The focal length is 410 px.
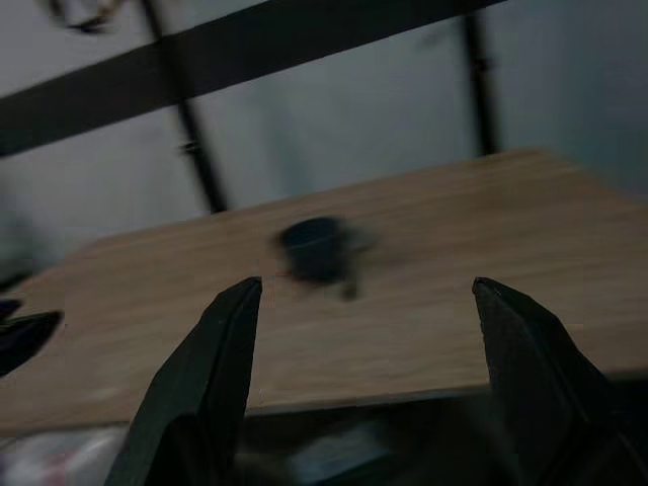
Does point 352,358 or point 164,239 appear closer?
point 352,358

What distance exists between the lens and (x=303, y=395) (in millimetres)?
308

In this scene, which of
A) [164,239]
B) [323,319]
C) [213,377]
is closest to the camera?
[213,377]

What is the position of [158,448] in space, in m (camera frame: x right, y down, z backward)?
(-0.024, 0.030, -0.058)

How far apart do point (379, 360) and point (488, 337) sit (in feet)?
0.768

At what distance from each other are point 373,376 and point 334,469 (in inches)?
15.21

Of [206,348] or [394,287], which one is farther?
[394,287]

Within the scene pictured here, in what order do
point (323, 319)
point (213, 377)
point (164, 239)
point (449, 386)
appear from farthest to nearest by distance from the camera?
point (164, 239), point (323, 319), point (449, 386), point (213, 377)

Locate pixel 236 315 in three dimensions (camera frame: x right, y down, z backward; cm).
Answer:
(-1.9, 1.6, -8.4)

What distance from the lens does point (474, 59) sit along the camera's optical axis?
100.7 centimetres

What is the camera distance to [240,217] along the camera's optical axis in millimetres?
870

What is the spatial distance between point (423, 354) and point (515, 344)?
9.54 inches

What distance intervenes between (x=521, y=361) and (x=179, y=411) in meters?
0.064

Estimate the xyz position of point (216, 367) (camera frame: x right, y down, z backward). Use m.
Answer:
(-0.019, 0.022, -0.071)

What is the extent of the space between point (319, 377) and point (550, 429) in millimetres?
268

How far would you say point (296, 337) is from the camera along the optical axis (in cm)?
38.6

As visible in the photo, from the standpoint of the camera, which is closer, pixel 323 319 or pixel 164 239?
pixel 323 319

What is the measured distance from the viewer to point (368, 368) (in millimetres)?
317

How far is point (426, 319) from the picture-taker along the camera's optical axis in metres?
0.356

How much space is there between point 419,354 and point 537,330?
0.249 m

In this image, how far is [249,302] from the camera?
92mm

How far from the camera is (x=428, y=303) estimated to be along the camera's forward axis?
14.92 inches

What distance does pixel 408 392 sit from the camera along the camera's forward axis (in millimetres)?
283
